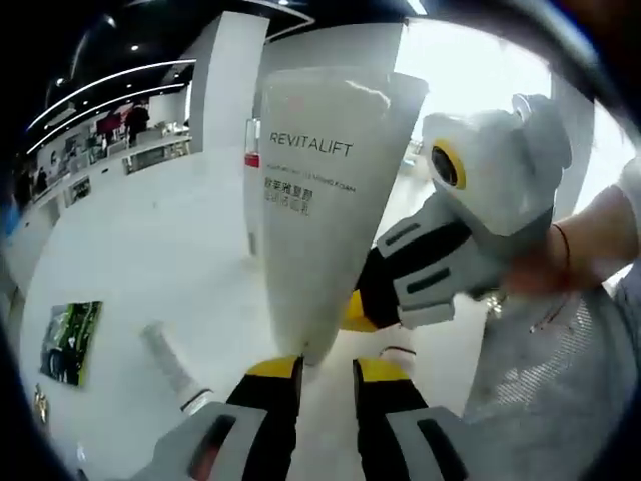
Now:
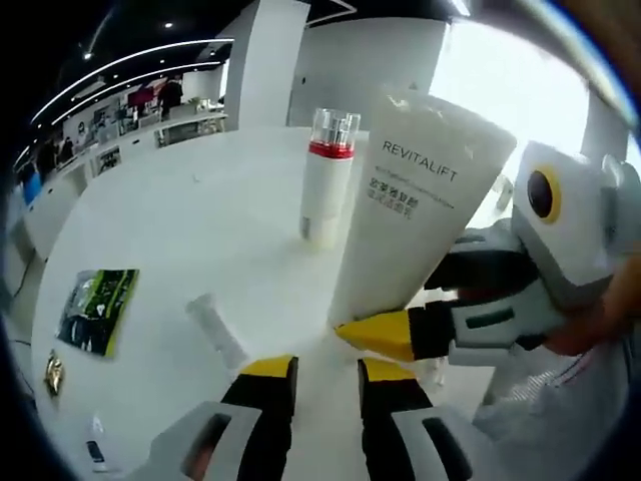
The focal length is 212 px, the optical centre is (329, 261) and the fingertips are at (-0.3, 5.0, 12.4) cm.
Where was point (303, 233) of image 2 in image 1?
[252, 250]
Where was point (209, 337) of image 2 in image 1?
[159, 364]
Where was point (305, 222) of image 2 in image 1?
[251, 239]
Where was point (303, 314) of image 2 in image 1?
[250, 334]
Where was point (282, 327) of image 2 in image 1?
[230, 349]
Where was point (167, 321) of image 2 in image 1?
[127, 350]
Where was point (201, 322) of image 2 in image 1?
[151, 349]
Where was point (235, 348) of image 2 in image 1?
[181, 372]
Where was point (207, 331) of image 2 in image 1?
[157, 359]
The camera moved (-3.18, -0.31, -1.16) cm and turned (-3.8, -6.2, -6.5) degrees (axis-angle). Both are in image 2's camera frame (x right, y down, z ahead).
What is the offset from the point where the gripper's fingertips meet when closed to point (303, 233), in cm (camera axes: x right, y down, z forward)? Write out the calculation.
Same point in image 1: (252, 250)
Lens distortion: too large to triangulate
Depth: about 25.6 cm
Right of the camera = (x - centre x) * depth / focal length = (303 - 329) * 25.6 / 212 = -3.1 cm
Down from the camera = (y - centre y) * depth / focal length = (233 - 261) * 25.6 / 212 = -3.4 cm
From the fingertips = (right, down, depth) - fingertips = (-3.1, -3.4, 25.6) - (-0.3, 5.0, 12.4) = (-2.8, -8.4, 13.2) cm
If I closed now, would that point be between the fingertips? no
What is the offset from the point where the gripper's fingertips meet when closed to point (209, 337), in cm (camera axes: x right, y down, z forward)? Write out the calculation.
Same point in image 1: (159, 364)
Lens distortion: too large to triangulate
Depth: about 13.3 cm
Right of the camera: about -9.0 cm
Down from the camera: about 5.7 cm
From the fingertips = (right, down, depth) - fingertips = (-9.0, 5.7, 13.3) - (-0.3, 5.0, 12.4) = (-8.7, 0.7, 0.9) cm
If I closed now, would that point be between the fingertips? no
